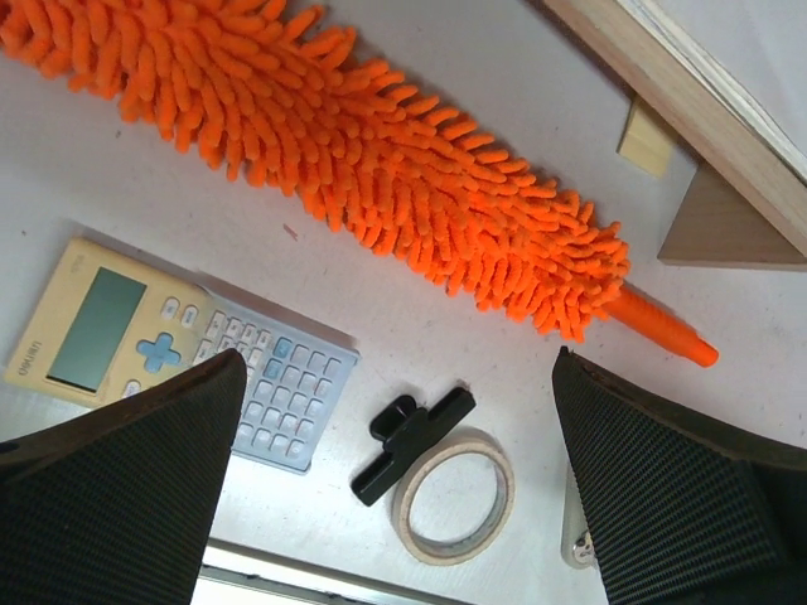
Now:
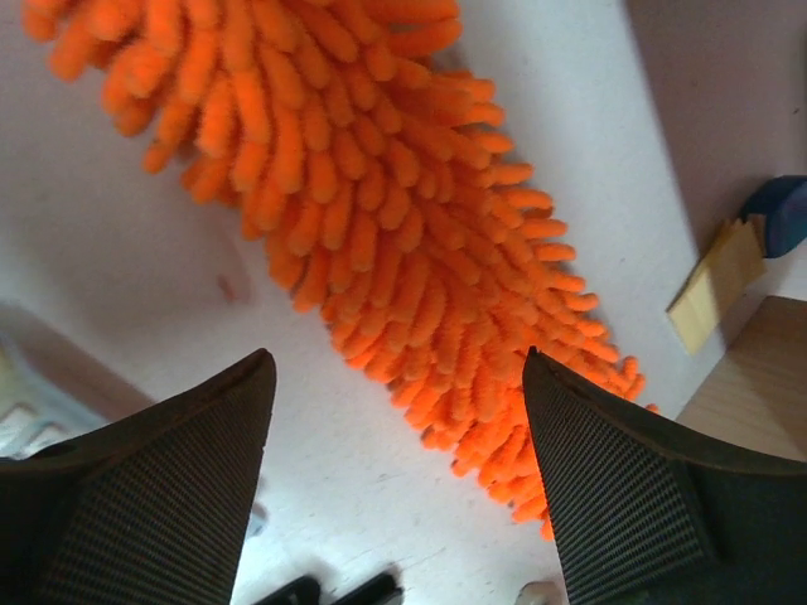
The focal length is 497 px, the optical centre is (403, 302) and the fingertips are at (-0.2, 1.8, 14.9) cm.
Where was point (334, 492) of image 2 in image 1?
[400, 338]
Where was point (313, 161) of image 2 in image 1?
[301, 143]
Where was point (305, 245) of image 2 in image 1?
[316, 187]
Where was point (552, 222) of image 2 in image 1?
[464, 123]
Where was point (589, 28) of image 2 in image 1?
out of view
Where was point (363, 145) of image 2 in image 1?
[324, 125]
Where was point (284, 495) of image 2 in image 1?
[369, 346]
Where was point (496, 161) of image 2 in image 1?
[411, 102]
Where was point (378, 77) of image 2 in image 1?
[317, 88]
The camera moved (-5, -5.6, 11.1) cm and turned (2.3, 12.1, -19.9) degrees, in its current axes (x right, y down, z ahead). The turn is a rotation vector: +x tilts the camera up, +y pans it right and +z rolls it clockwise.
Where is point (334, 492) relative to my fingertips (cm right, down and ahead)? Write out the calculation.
Same point in image 1: (400, 338)
Lens distortion: small
Without the rotation = (400, 338) rotated by (-2.3, -12.1, 19.9) degrees = (279, 337)
Disparity in y = 337 − 492 = -155 px
Pixels from centre = 337 − 302 = 35 px
Depth = (focal length × move down − pixels from centre × move ahead) / disparity = (497 × (-5.6) − 35 × 11.1) / (-155) = (-2783.2 − 388.5) / (-155) = -3171.7 / (-155) = 20.5 cm
Right of the camera = (x − centre x) × depth / focal length = (334 − 403) × 20.5 / 497 = -2.8 cm
Down from the camera = (y − centre y) × depth / focal length = (492 − 302) × 20.5 / 497 = 7.8 cm
From the fingertips = (right, down, depth) − fingertips = (-2.8, 7.8, 20.5) − (-0.2, 1.8, 14.9) = (-2.6, 6.0, 5.6) cm
Between the fingers? no
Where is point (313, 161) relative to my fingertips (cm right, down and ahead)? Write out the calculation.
Same point in image 1: (301, 143)
Lens distortion: small
Without the rotation = (301, 143) rotated by (-2.3, -12.1, 19.9) degrees = (251, 112)
Disparity in x = 251 − 313 = -62 px
Pixels from centre = 251 − 403 = -152 px
Depth = (focal length × move right − pixels from centre × move ahead) / disparity = (497 × (-5) − (-152) × 11.1) / (-62) = (-2485 − (-1687.2)) / (-62) = -797.8 / (-62) = 12.9 cm
Right of the camera = (x − centre x) × depth / focal length = (313 − 403) × 12.9 / 497 = -2.3 cm
Down from the camera = (y − centre y) × depth / focal length = (161 − 302) × 12.9 / 497 = -3.7 cm
From the fingertips = (right, down, depth) − fingertips = (-2.3, -3.7, 12.9) − (-0.2, 1.8, 14.9) = (-2.1, -5.5, -2.0) cm
Between the fingers? no
